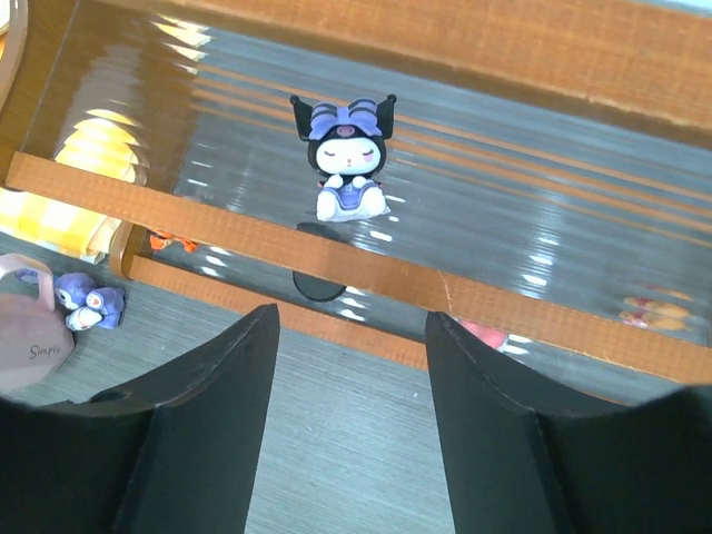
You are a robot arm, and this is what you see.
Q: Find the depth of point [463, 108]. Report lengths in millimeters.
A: The camera sees point [463, 108] at a depth of 363 mm.
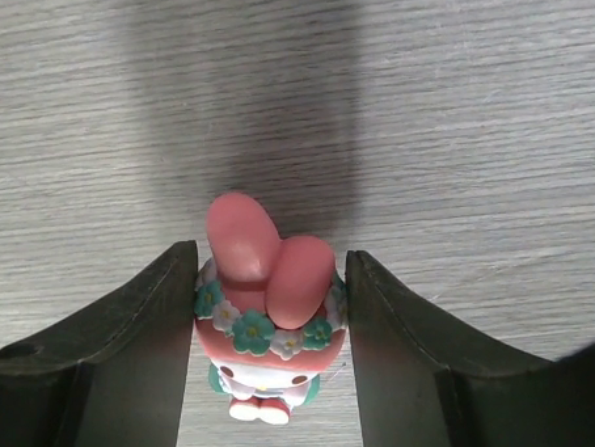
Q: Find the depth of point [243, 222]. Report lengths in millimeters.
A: The camera sees point [243, 222] at a depth of 122 mm.
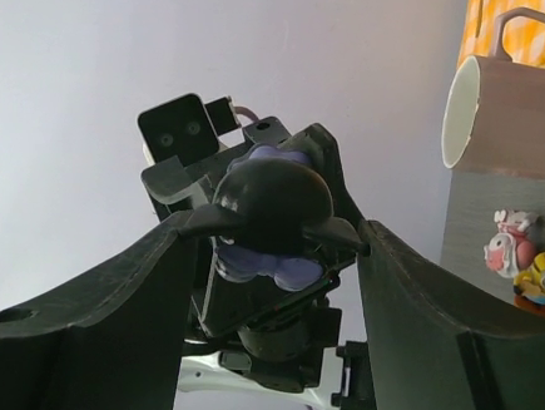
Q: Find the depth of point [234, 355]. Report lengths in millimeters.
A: The camera sees point [234, 355] at a depth of 362 mm.
